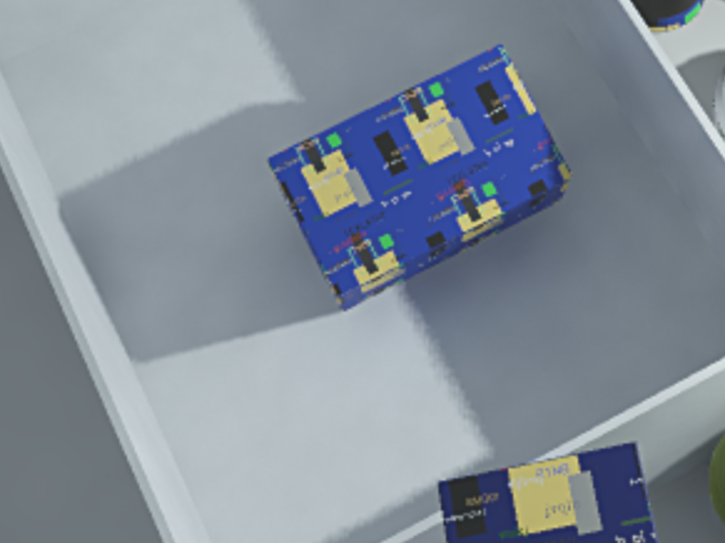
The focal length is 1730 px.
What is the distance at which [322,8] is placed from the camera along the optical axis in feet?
3.238

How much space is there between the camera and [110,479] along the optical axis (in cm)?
89.7

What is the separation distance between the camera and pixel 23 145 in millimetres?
933

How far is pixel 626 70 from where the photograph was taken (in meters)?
0.877

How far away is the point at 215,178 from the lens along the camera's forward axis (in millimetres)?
954

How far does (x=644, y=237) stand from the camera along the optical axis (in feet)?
2.942

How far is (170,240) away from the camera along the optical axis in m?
0.943

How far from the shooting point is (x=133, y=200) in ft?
3.138

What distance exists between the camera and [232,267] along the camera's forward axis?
0.930m
